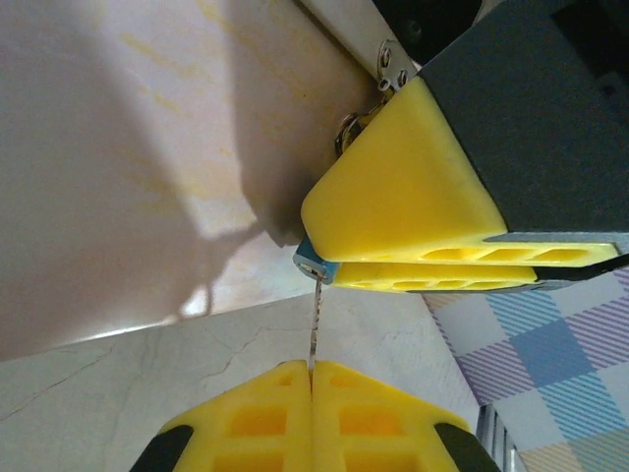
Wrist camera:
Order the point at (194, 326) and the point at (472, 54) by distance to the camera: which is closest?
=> point at (472, 54)
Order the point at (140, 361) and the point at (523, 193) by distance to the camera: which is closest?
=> point at (523, 193)
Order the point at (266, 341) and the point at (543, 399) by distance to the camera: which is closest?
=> point at (266, 341)
